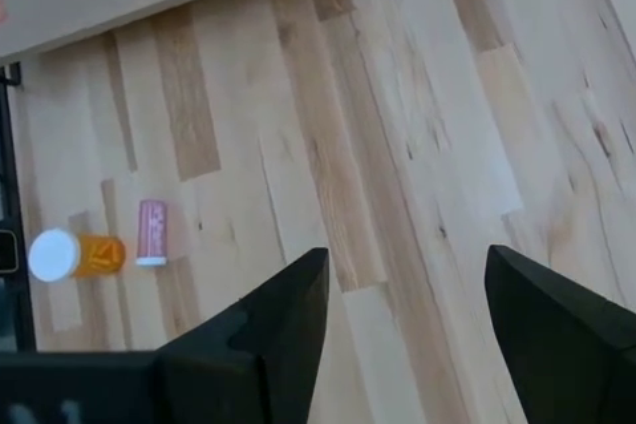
How wide is the white cap @ (53, 251) from the gripper's point of view? No need to be exact.
Answer:
46 mm
Where along the depth axis is the white cap @ (53, 251), counting from the camera? No need to be exact.
Answer:
365 mm
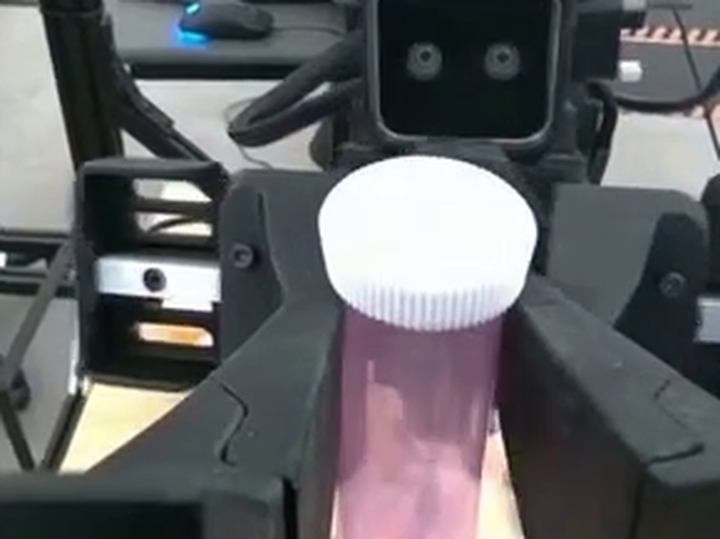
How wide is the ribbed white round cap from the gripper's point of view? No need to be exact.
Answer:
24 mm
Where along the depth axis is the ribbed white round cap, counting from the camera? No need to be exact.
Answer:
94 mm
